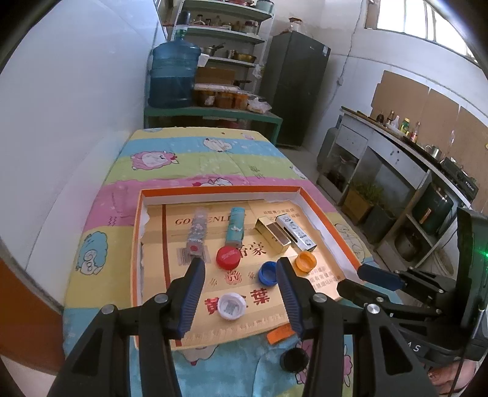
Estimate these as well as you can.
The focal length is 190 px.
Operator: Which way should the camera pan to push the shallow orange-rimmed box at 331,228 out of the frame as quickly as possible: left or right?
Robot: left
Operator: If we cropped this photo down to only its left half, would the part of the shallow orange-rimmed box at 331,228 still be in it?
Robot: no
